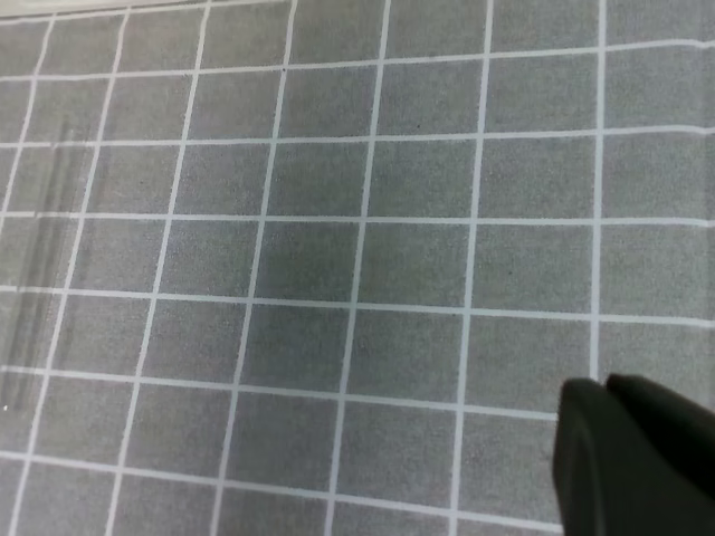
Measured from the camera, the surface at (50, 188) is 349 millimeters away.
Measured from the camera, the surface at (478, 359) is 269 millimeters away.
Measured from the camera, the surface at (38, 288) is 334 millimeters away.
